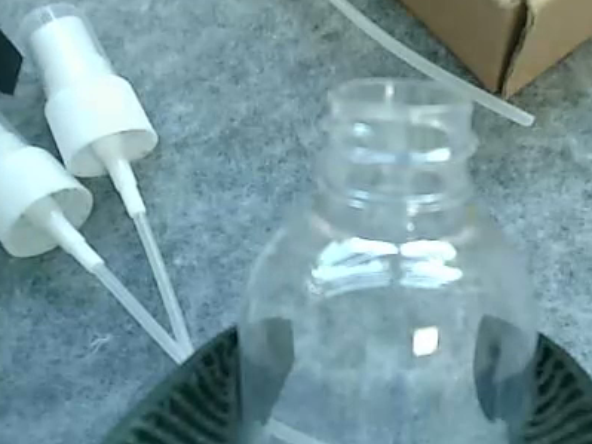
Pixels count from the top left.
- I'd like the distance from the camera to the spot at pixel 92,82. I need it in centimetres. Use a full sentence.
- Seen from the camera, the spot at pixel 92,82 lies at a depth of 17.3 cm.
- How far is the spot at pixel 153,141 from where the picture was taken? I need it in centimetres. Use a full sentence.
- The distance between the lens and the spot at pixel 153,141 is 17.9 cm.
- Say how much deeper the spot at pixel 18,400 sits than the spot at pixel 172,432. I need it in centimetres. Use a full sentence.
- Behind the spot at pixel 172,432, at a greater camera distance, sits the spot at pixel 18,400, by 7.2 cm.
